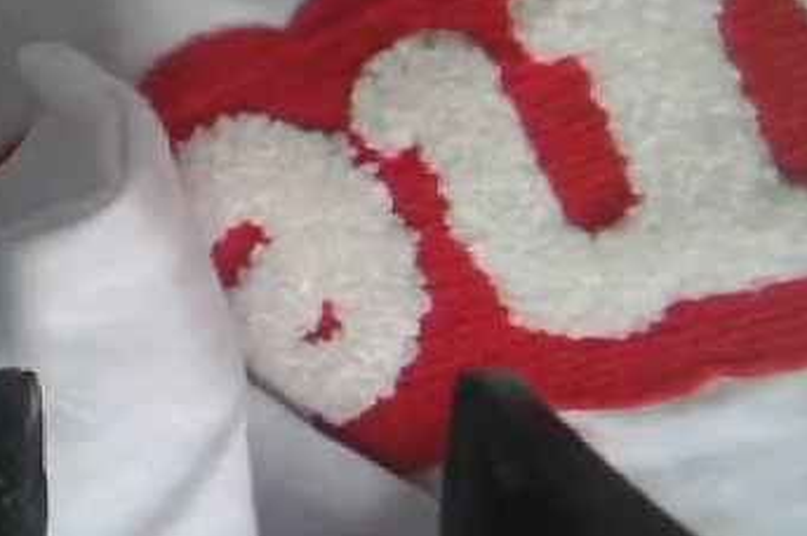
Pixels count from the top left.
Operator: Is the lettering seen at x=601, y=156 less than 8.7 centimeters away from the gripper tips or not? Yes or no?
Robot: Yes
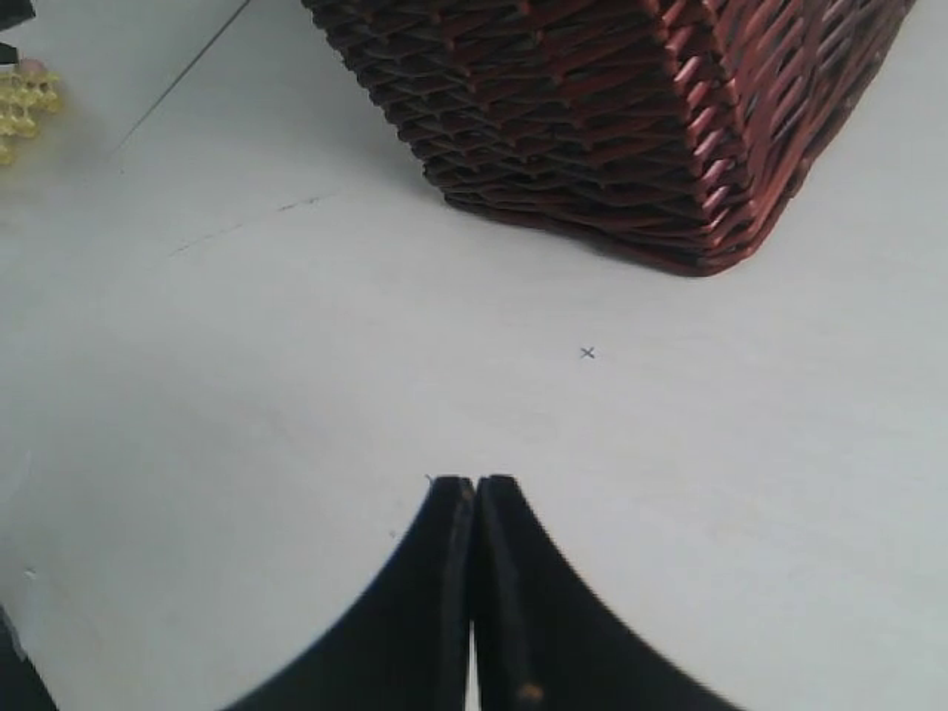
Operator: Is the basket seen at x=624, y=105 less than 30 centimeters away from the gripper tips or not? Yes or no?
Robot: Yes
